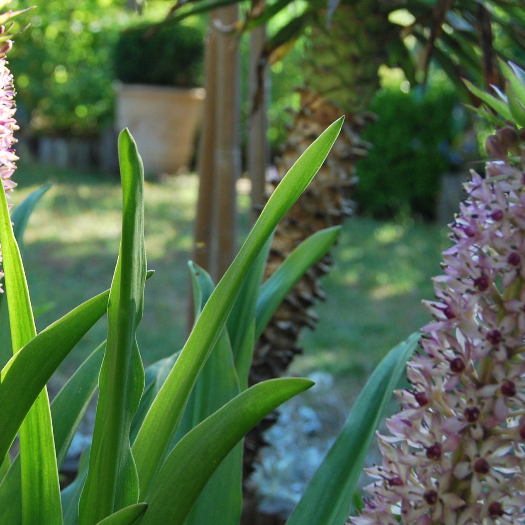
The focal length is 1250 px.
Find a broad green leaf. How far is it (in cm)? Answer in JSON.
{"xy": [37, 416], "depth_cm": 70.2}
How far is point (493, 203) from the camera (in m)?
0.604
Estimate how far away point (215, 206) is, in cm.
150.5
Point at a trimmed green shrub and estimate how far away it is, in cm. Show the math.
Location: (410, 149)
Opposite edges: (380, 216), (440, 82)
Apparent size = √((440 - 380)² + (216 - 82)²) = 147 px
True size ≈ 56.2 cm
Distance from the camera = focal length · true size / apparent size = 1250 · 56.2 / 147 = 477.9 cm
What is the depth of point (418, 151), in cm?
472.2
